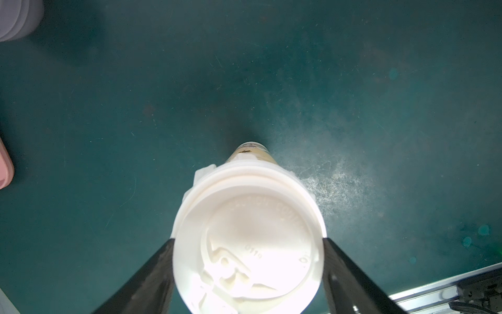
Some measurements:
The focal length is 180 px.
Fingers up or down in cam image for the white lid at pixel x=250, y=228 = Up.
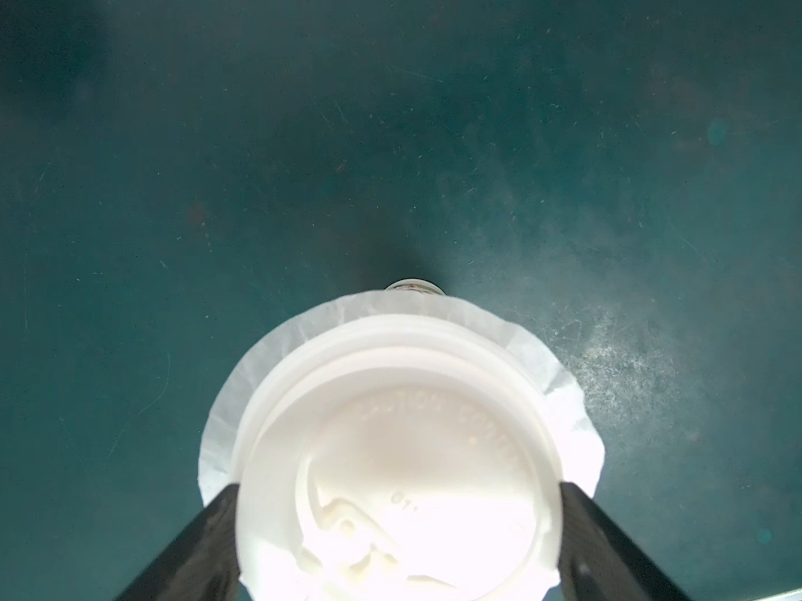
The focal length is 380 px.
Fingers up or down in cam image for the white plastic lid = Up.
